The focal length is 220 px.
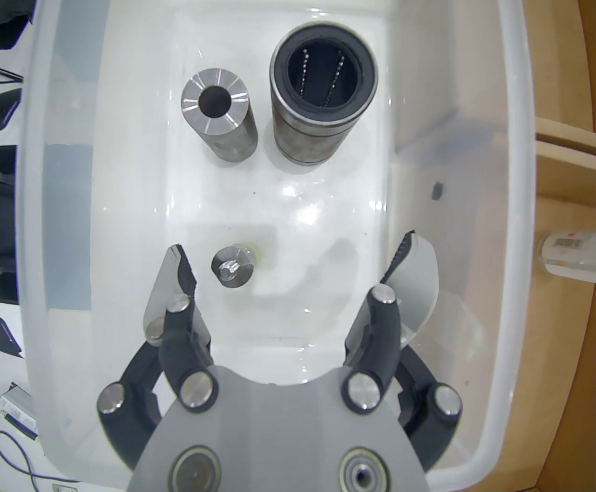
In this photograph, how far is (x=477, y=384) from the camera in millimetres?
92

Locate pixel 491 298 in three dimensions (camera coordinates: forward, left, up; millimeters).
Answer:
(88, -84, -26)

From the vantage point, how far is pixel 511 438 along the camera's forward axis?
0.184m

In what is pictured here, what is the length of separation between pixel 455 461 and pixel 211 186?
216 millimetres

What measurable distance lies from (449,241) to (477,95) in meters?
0.070

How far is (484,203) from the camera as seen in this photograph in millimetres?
92

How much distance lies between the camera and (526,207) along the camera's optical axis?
79mm

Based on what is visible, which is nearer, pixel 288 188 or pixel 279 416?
pixel 279 416

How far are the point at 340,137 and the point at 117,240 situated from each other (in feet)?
0.549

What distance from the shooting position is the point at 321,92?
5.16 inches

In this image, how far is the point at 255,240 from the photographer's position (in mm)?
176

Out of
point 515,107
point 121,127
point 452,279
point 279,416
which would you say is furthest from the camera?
point 121,127

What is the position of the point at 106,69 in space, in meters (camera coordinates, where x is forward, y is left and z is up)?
(0.142, 0.126, 0.116)

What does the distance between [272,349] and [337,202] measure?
131 mm

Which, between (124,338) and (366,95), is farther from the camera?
(124,338)

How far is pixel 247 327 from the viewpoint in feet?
0.592

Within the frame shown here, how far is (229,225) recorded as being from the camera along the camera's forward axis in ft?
0.574

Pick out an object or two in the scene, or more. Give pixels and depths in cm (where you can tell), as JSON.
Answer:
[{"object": "clear bin", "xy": [511, 140]}, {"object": "gray tube", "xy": [218, 115], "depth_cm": 12.8}, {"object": "small pin", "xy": [231, 269], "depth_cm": 12.2}]
